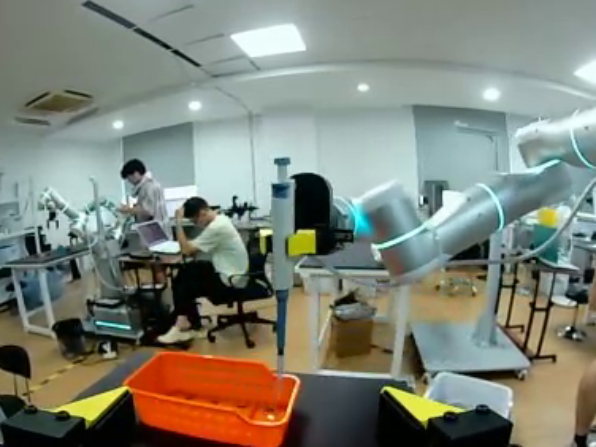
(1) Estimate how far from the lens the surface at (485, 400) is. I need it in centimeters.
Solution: 131.5 centimeters from the camera.
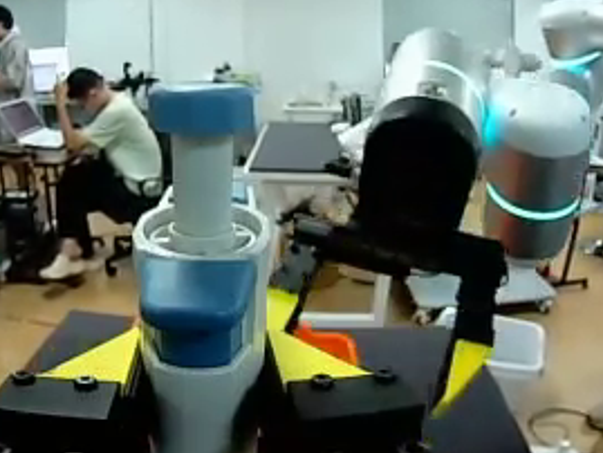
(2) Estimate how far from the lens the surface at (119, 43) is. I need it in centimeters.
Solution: 490.5 centimeters from the camera.
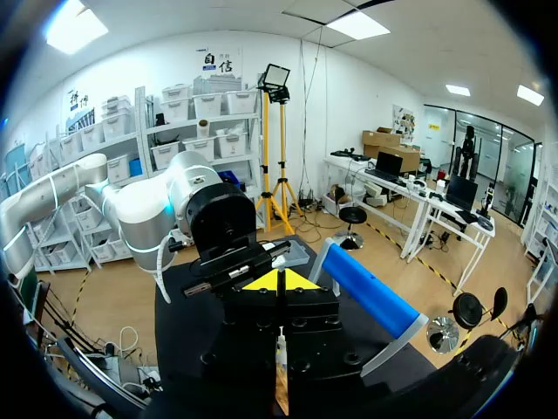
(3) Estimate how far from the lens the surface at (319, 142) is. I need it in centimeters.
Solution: 269.4 centimeters from the camera.
